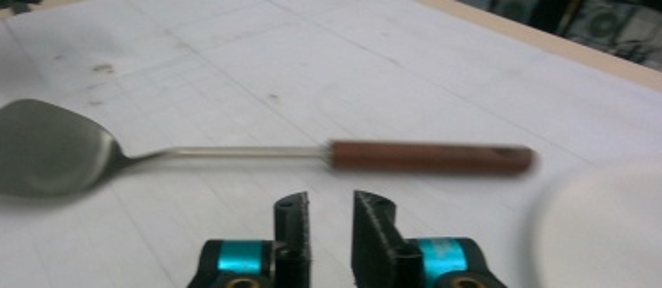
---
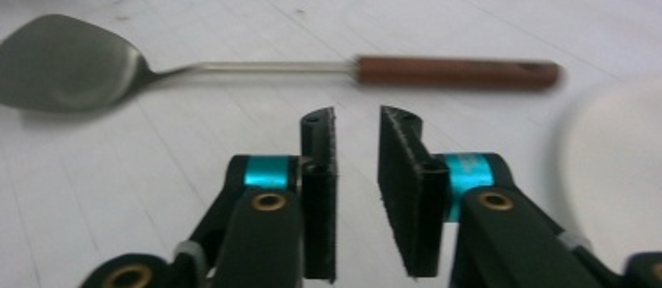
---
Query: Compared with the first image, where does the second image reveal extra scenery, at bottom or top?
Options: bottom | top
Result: bottom
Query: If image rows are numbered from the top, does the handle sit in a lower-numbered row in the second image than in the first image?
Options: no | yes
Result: yes
